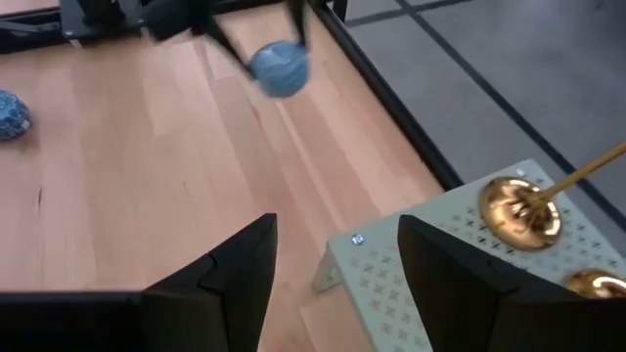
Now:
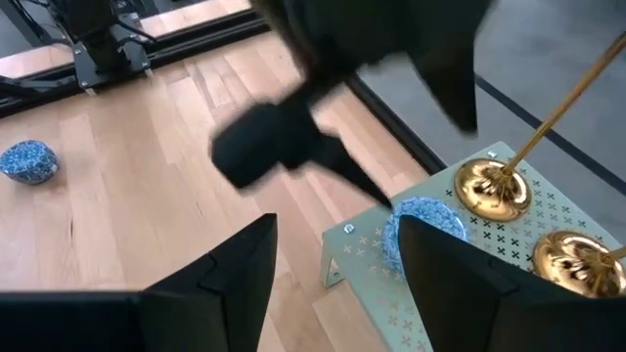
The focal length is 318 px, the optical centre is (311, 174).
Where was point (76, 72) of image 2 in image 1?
[61, 19]
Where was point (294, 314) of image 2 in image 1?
[281, 318]
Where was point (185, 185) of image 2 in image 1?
[173, 162]
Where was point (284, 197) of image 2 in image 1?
[282, 191]
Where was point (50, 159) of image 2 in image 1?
[21, 115]
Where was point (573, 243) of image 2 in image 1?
[606, 288]
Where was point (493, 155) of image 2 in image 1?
[521, 174]
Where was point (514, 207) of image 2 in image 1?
[542, 238]
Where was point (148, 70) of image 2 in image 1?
[144, 28]
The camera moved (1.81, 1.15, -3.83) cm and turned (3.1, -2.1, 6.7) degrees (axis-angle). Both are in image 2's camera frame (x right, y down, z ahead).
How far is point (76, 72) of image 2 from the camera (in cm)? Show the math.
Match in image 1: (61, 19)
Lens distortion: small
Corrected for the turn = (61, 19) rotated by (-3.1, 2.1, -6.7) degrees = (70, 71)
Shift in x = 70 - 76 = -6 px, too small to triangulate
Depth ≈ 57.5 cm
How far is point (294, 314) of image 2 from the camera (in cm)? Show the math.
Match in image 1: (281, 318)
Lens distortion: small
Corrected for the turn = (281, 318) rotated by (-3.1, 2.1, -6.7) degrees = (310, 341)
Shift in y = 341 - 314 = 27 px
Pixels from centre = 341 - 174 = 167 px
Depth = (focal length · move down - pixels from centre · move ahead) / shift = (318 · 1.15 - 167 · (-3.83)) / 27 = (365.7 - (-639.61)) / 27 = 1005.31 / 27 = 37.2 cm
